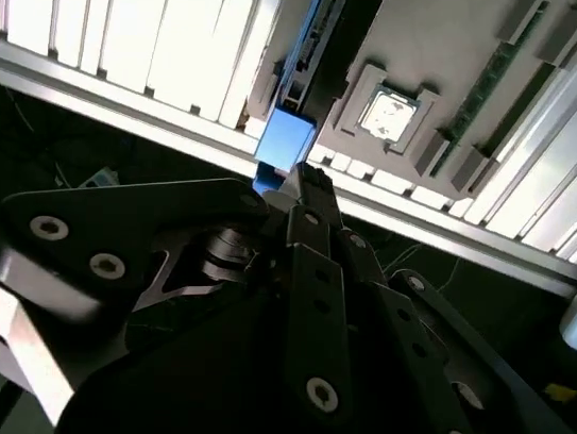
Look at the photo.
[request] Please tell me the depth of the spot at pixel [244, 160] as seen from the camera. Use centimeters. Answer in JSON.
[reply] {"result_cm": 36.8}
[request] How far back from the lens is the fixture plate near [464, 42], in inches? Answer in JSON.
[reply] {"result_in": 12.2}
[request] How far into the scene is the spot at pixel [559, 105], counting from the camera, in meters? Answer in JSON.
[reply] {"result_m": 0.340}
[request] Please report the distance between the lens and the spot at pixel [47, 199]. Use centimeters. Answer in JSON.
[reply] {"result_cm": 7.8}
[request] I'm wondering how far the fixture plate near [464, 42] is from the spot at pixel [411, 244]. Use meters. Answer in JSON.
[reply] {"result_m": 1.173}
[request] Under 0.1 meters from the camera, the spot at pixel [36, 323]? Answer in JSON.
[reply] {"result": true}
